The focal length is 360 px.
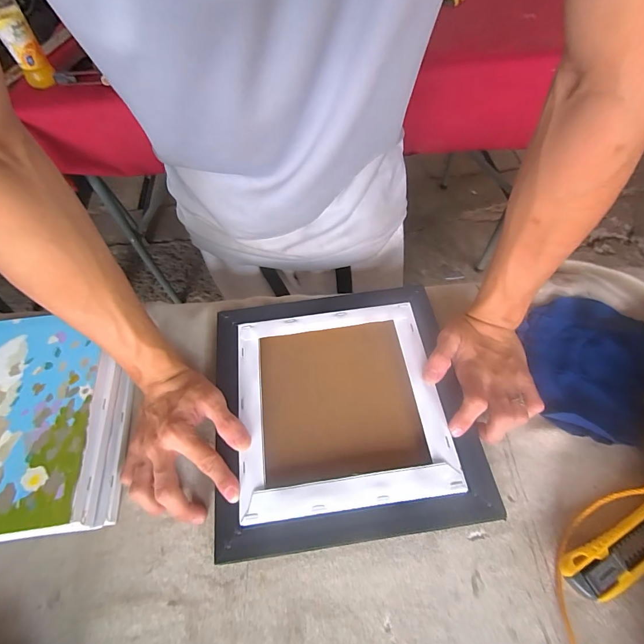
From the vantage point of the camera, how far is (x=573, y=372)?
15.12 inches

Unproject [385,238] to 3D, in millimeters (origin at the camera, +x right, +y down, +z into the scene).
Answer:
(90, -117, 505)

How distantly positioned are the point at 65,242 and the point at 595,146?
14.25 inches

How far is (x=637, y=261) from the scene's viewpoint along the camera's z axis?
139.1 centimetres

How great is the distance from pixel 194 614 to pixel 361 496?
0.166 metres

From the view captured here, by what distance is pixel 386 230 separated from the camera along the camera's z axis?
50.0 centimetres

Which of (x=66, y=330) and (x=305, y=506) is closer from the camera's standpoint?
(x=305, y=506)

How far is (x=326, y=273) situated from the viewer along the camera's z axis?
0.536m

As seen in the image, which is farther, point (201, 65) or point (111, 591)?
point (111, 591)

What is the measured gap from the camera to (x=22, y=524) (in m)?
0.287

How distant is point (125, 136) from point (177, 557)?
0.768 meters

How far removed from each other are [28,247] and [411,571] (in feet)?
1.254

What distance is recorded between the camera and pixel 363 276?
1.737 feet

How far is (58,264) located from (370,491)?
30.7 centimetres

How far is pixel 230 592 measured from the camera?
311 mm

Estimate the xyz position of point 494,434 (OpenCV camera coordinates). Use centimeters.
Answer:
(16.0, 10.3, 33.9)

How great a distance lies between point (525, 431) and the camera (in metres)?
0.363

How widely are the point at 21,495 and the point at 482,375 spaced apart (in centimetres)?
41.2

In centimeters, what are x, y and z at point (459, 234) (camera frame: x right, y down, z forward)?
(56.0, -35.9, 146.7)

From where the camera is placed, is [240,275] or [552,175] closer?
[552,175]

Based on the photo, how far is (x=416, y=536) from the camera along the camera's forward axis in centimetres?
32.3

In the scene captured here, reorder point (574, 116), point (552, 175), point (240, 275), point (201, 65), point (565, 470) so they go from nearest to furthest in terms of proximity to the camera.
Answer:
1. point (201, 65)
2. point (574, 116)
3. point (552, 175)
4. point (565, 470)
5. point (240, 275)

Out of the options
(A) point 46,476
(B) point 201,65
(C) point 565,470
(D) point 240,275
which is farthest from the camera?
(D) point 240,275
